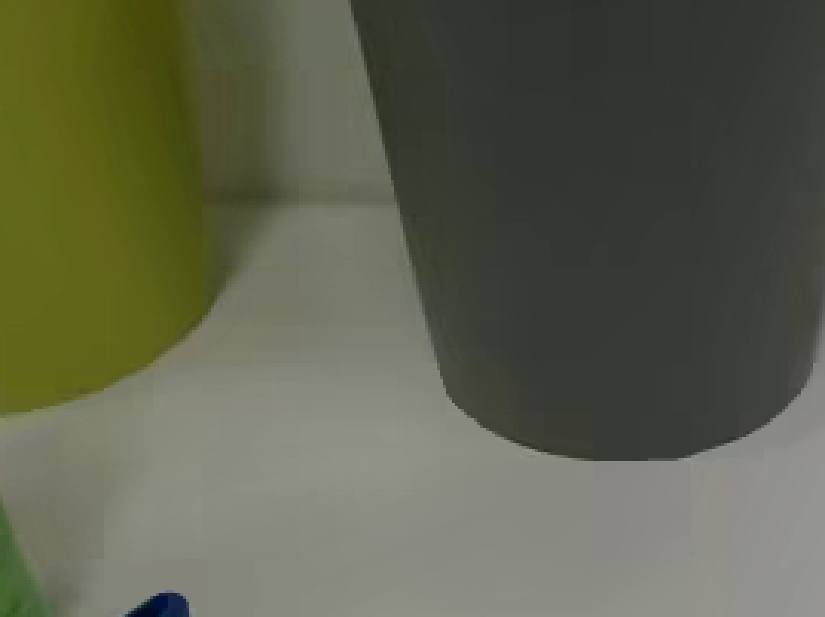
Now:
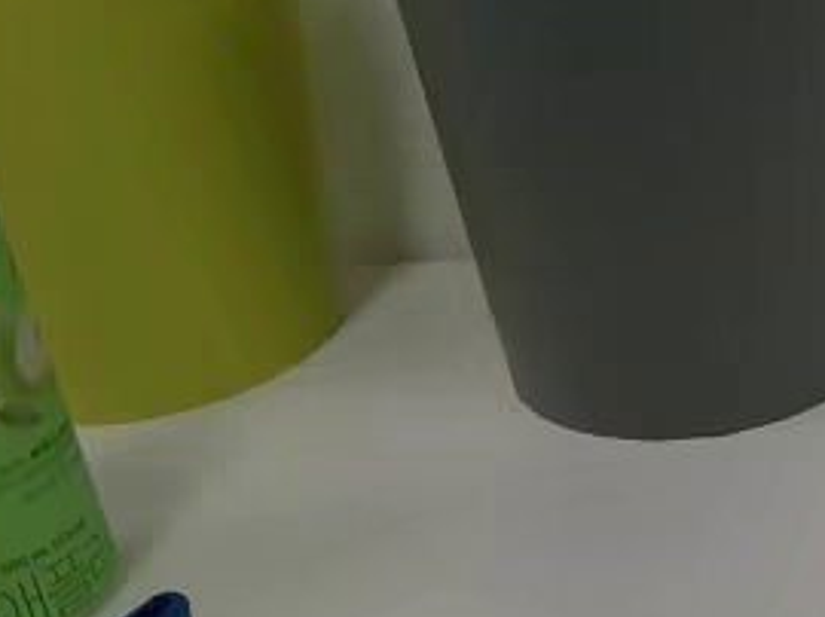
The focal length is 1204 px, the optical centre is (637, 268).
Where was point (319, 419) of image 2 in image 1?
[229, 418]
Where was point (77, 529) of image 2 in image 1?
[14, 612]
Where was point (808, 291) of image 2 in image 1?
[772, 320]
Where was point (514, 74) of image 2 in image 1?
[505, 113]
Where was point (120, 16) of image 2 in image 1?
out of view
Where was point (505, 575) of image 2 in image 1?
out of view
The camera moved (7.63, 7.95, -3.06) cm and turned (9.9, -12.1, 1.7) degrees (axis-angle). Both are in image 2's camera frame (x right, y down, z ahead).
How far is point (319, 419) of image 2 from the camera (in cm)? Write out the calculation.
Same point in image 1: (229, 418)
Lens distortion: small
Without the rotation = (229, 418) rotated by (-9.9, 12.1, -1.7) degrees = (496, 633)
Shift in y = 633 − 419 = 214 px
Pixels from centre = 633 − 268 = 365 px
Depth = (focal length × move down − pixels from centre × move ahead) / shift = (1204 × 7.95 − 365 × (-3.06)) / 214 = (9571.8 − (-1116.9)) / 214 = 10688.7 / 214 = 49.9 cm
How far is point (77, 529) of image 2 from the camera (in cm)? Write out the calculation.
Same point in image 1: (14, 612)
Lens distortion: small
Without the rotation = (14, 612) rotated by (-9.9, 12.1, -1.7) degrees = (293, 827)
Shift in y = 827 − 529 = 298 px
Pixels from centre = 827 − 268 = 559 px
Depth = (focal length × move down − pixels from centre × move ahead) / shift = (1204 × 7.95 − 559 × (-3.06)) / 298 = (9571.8 − (-1710.54)) / 298 = 11282.34 / 298 = 37.9 cm
